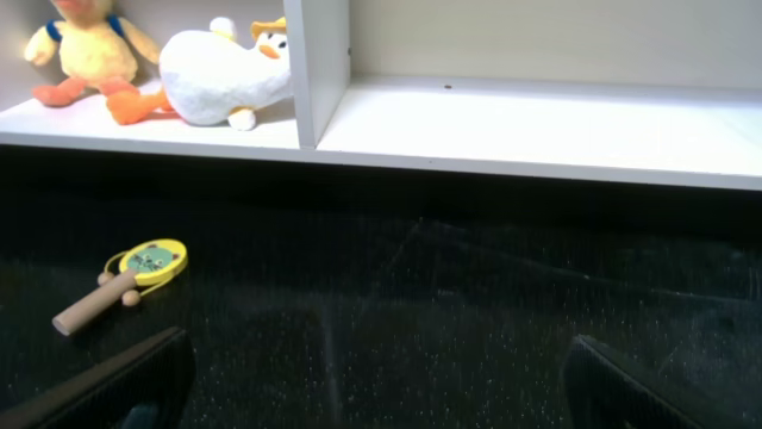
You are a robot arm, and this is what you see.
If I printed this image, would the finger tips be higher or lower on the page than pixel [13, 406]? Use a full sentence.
The finger tips are higher in the image.

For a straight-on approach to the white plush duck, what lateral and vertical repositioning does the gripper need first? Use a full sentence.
The horizontal and vertical correction to target the white plush duck is 12.5 cm to the left and 2.3 cm up.

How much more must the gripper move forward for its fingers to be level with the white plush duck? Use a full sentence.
The white plush duck lies ahead of the gripper tips, along the gripper axis, by 24.7 cm.

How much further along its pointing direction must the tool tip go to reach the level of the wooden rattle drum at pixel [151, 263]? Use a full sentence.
Along the tool axis, the wooden rattle drum sits beyond the tool tip by 18.3 cm.

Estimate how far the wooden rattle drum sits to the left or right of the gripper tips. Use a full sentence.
Measured sideways from the fingers, the position of the wooden rattle drum is 18.8 cm to the left.

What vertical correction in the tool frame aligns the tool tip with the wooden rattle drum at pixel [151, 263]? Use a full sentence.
In gripper coordinates, the vertical correction needed to align with the wooden rattle drum at pixel [151, 263] is 10.8 cm down.

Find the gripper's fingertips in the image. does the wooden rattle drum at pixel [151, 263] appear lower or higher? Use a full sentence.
In the image, the wooden rattle drum at pixel [151, 263] appears higher than the gripper's fingertips.

